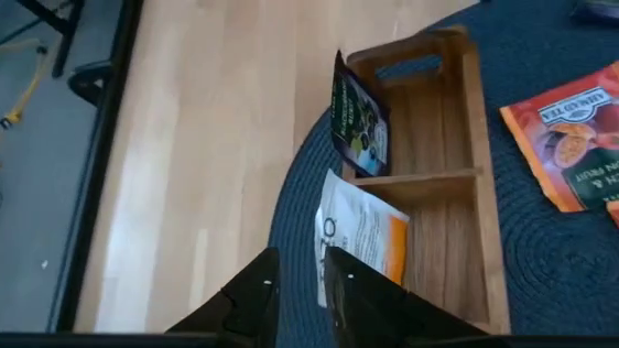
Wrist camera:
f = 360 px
Query: fingertips—the orange tea sachet distance? Measure in cm. Roughly is fine.
Result: approximately 20 cm
Query: Are my fingertips within 9 cm of the wooden tray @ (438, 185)?
Result: no
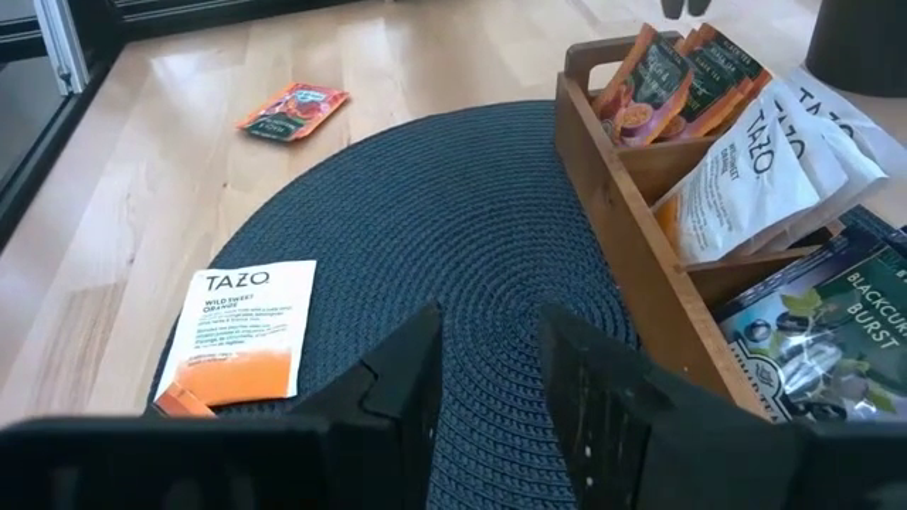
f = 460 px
Query: fingertips—the brown wooden tray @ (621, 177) distance? Measure in cm. Roughly is fine.
Result: approximately 14 cm
